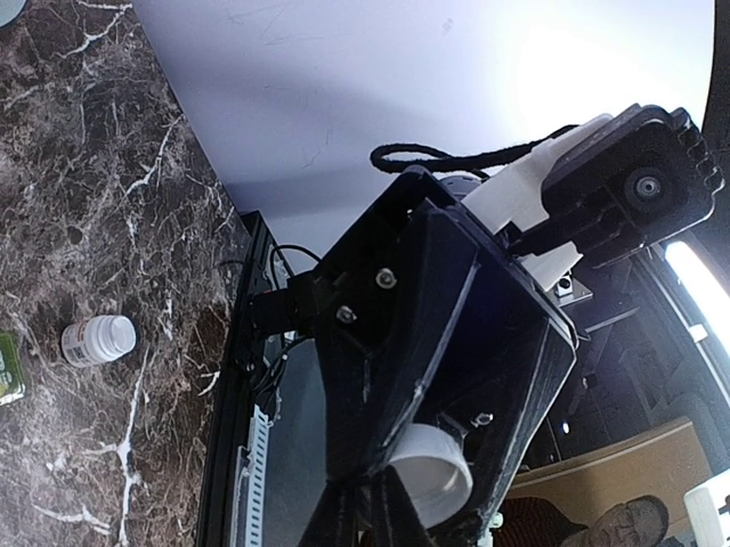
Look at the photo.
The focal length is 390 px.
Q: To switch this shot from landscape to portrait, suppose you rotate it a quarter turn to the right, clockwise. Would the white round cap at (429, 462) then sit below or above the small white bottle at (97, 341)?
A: below
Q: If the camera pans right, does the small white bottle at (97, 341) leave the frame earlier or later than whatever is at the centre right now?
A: earlier
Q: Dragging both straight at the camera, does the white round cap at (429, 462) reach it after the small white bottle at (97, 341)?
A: no
